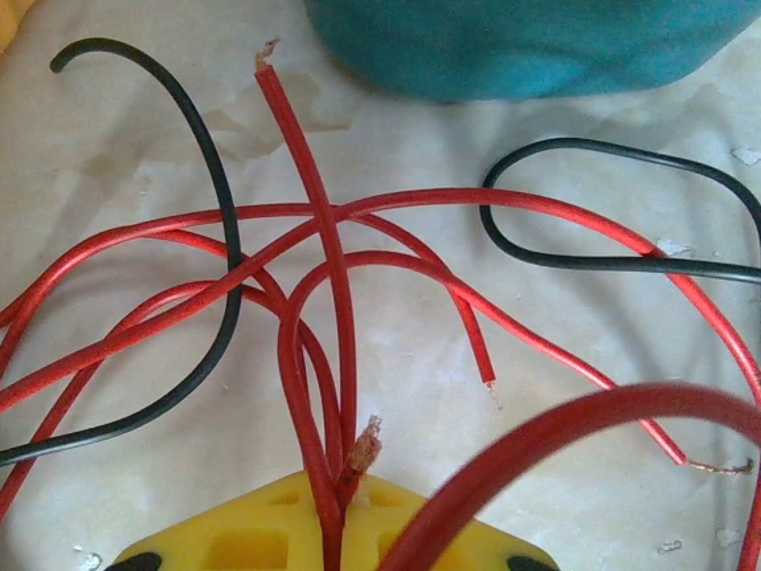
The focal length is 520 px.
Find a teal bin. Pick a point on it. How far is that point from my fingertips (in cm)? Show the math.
Where the fingertips would meet: pixel (333, 500), depth ≈ 9.4 cm
Teal bin: pixel (436, 44), depth ≈ 13.3 cm
Forward = object depth - fingertip depth = 13.3 - 9.4 = 3.9 cm
Right of the fingertips ≈ 2.7 cm
Down from the fingertips ≈ -10.3 cm
Total distance = sqrt(forward^2 + right^2 + down^2) = sqrt(3.9^2 + 2.7^2 + (-10.3)^2) = 11.3 cm
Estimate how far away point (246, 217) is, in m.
0.14
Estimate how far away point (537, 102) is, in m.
0.17
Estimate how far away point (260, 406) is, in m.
0.13
